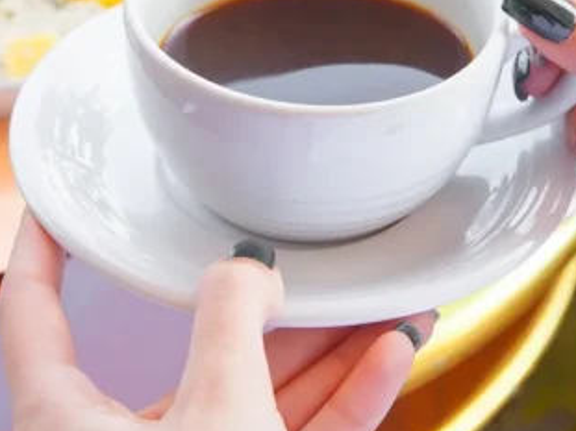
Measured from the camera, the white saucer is 56 cm away.
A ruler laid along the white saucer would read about 15 cm.
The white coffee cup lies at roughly 52 cm from the camera.
